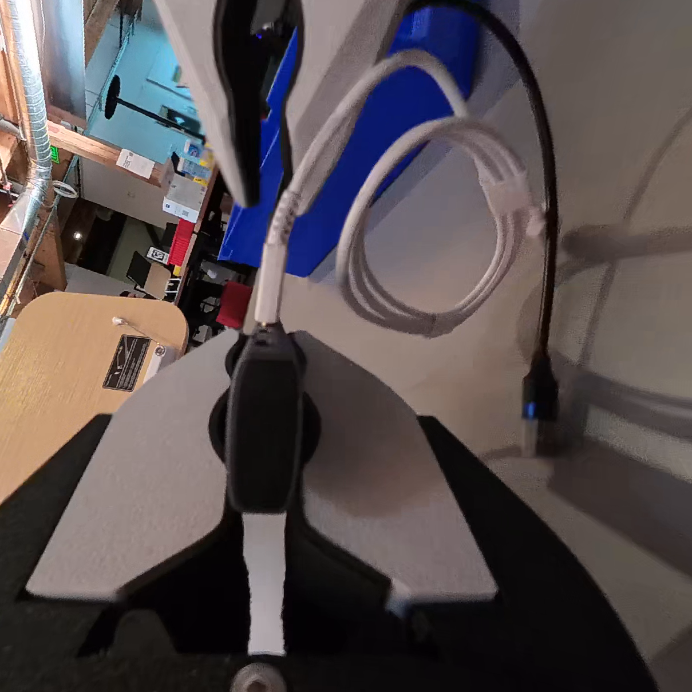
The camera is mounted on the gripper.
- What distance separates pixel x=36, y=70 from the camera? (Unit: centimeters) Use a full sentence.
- Along the camera's viewing axis, pixel x=36, y=70 is 428.4 cm out.
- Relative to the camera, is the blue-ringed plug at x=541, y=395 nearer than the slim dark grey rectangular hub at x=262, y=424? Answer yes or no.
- no
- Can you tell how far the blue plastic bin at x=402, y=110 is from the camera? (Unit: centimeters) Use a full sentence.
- The range from the camera to the blue plastic bin at x=402, y=110 is 33.0 cm.
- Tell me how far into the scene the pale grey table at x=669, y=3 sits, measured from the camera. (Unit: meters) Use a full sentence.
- The camera sees the pale grey table at x=669, y=3 at a depth of 0.206 m.
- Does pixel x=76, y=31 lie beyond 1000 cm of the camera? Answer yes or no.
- no
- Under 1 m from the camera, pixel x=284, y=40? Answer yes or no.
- no
